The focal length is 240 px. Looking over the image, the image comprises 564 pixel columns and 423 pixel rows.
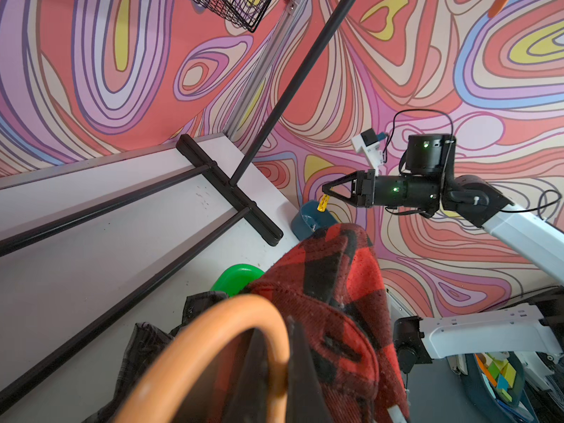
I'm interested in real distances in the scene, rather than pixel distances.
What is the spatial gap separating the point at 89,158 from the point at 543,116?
1013 millimetres

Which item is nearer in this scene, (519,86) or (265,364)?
(265,364)

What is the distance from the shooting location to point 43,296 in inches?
11.84

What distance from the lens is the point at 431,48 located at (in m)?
0.61

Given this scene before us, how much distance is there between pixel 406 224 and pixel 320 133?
1.252 feet

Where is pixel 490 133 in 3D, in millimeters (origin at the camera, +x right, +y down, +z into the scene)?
(509, -181, 621)

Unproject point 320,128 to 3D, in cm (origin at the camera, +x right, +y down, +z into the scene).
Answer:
(12.1, -25.0, 77.4)

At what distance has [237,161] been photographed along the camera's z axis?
79.7 cm

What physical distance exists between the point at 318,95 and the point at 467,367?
3.008ft

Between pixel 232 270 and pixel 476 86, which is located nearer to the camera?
pixel 232 270

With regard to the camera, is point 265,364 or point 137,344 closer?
point 265,364

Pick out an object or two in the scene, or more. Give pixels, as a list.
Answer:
- orange hanger (217, 329)

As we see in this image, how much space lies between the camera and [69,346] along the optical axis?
0.27 meters

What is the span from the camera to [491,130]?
61.8cm

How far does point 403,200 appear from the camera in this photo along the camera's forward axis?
463 millimetres

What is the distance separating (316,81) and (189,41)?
385mm

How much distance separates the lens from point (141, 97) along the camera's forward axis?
493 millimetres

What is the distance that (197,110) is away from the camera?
2.228 feet
